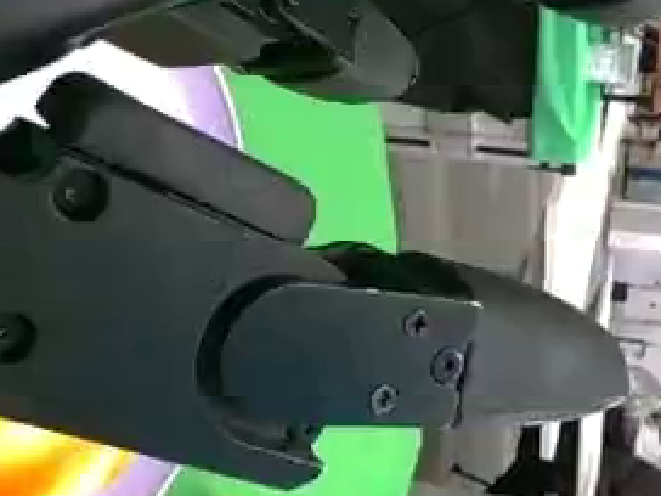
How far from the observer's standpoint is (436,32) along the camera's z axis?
3.641ft

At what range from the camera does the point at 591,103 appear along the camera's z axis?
117.0 centimetres

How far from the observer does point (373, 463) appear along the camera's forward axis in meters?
0.760

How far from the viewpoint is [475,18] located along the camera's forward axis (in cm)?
107.6

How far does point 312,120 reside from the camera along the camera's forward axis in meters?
0.566

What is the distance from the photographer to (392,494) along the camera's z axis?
825 mm
